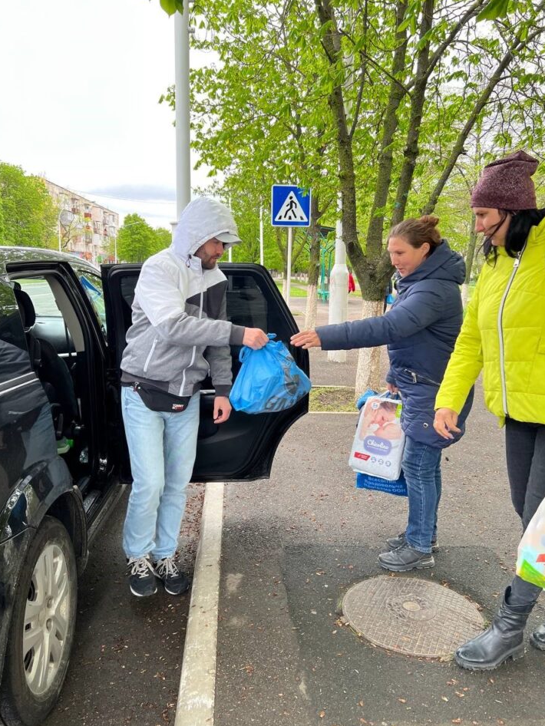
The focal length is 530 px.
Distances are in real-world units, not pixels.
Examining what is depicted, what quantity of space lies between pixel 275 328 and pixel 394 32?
5091 mm

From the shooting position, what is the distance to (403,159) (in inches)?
262

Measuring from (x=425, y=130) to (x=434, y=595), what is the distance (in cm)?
523

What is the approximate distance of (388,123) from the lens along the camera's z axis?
20.3ft

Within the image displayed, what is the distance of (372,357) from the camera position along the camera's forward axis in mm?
6941

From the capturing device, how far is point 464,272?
2.78 metres

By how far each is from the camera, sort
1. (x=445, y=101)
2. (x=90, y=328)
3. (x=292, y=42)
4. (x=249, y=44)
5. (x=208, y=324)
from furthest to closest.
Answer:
(x=249, y=44) → (x=445, y=101) → (x=292, y=42) → (x=90, y=328) → (x=208, y=324)

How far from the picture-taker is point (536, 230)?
2148mm

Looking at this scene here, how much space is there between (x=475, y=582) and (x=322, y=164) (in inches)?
226

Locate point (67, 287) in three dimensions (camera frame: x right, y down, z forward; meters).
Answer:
(-1.19, -0.44, 3.07)

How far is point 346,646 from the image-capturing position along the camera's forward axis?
2451mm

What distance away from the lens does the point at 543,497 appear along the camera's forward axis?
2.22 metres

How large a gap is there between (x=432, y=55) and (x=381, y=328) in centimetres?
435

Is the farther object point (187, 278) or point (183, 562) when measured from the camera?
point (183, 562)

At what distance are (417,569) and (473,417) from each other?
3.80 meters

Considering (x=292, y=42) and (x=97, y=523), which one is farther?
(x=292, y=42)

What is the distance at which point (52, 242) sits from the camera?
66600 mm

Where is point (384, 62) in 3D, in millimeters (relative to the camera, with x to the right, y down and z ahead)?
(1597, -4269, 7599)

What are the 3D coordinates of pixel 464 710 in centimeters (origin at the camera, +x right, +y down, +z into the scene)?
(75, 136, 210)

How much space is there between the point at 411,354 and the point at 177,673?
190 cm

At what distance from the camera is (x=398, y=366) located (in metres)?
2.96

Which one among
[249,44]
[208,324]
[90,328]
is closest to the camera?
[208,324]

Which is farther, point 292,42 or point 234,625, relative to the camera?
point 292,42
